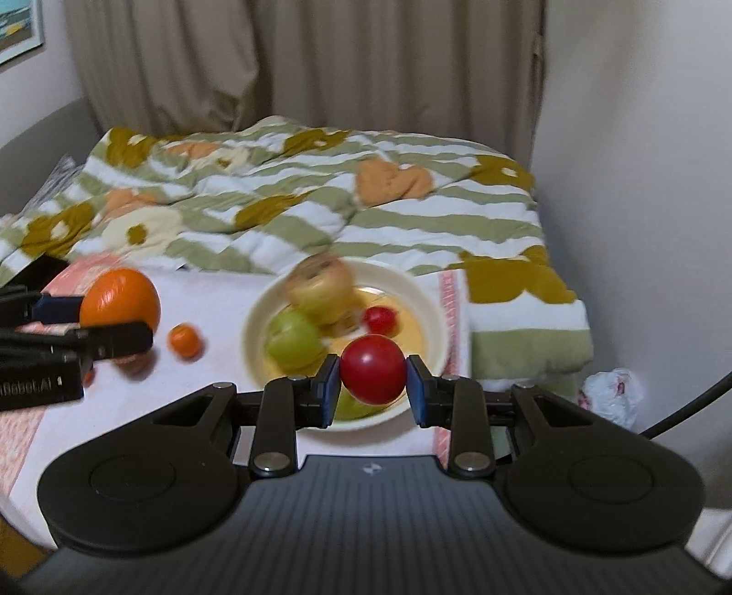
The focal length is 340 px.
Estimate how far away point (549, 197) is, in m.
1.033
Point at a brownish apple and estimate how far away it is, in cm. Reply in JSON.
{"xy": [323, 289], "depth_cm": 31.6}
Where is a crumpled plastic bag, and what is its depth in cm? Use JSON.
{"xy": [611, 396], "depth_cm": 53.6}
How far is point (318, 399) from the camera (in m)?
0.099
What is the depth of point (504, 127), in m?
1.246
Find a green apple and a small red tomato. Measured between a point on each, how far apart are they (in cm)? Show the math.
Green apple: pixel (293, 341), depth ≈ 28.8 cm
Small red tomato: pixel (381, 319), depth ≈ 33.6 cm
Offset in the image plane ≈ 7.8 cm
Depth offset = 33.6 − 28.8 = 4.8 cm
Distance = √(offset in the image plane² + depth offset²) = √(7.8² + 4.8²) = 9.2 cm
